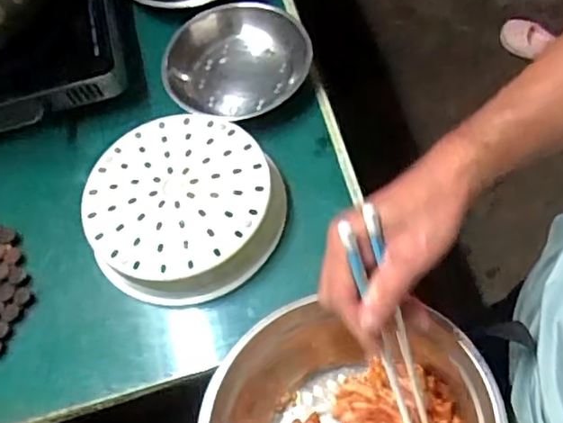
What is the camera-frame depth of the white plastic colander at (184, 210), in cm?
62.9
